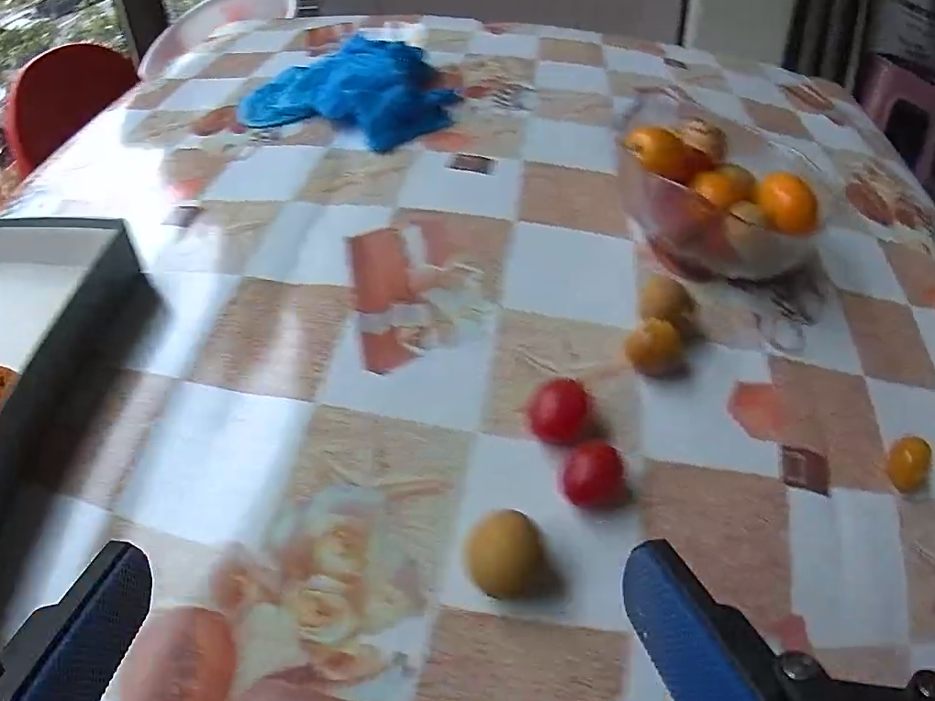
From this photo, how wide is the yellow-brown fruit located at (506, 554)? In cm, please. 2.2 cm
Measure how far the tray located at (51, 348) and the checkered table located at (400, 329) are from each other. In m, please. 0.155 m
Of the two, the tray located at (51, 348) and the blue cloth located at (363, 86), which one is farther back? the blue cloth
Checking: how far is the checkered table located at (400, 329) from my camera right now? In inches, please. 9.5 in
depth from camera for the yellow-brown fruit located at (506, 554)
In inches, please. 6.1 in
